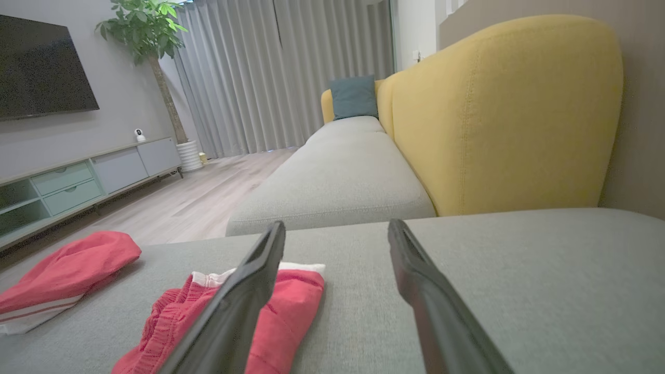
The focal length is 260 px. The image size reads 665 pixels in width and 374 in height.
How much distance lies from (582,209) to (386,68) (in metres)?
3.470

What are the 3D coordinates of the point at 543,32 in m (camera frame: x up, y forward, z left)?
(0.299, 0.414, -0.358)

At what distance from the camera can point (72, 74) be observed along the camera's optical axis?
82.06 inches

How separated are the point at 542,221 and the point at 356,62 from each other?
355.3 centimetres

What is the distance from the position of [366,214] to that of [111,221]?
2235 mm

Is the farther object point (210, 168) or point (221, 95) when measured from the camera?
point (221, 95)

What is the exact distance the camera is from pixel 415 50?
6.904 ft

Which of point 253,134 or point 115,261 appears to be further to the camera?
point 253,134

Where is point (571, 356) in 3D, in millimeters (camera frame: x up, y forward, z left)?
(-114, 188, -184)

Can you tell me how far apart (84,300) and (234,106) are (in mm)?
3851

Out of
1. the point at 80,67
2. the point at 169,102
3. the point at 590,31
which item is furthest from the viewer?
the point at 169,102

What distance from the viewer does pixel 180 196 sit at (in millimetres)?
2273

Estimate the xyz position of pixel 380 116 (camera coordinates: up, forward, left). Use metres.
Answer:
(0.832, 2.305, -0.425)

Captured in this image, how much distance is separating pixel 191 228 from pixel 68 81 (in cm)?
191.4

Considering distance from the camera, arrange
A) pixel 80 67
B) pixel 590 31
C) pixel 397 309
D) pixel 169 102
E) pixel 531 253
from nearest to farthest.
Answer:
1. pixel 397 309
2. pixel 531 253
3. pixel 590 31
4. pixel 80 67
5. pixel 169 102

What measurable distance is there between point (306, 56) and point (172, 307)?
149.31 inches

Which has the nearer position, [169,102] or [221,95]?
[169,102]

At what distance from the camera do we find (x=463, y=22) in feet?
3.664

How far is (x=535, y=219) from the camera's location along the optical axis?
1.291ft

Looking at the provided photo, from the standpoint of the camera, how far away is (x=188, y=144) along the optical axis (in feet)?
10.465

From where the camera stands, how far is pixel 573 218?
0.378 metres

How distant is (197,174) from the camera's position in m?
3.120

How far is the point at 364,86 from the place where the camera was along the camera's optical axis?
2.603m
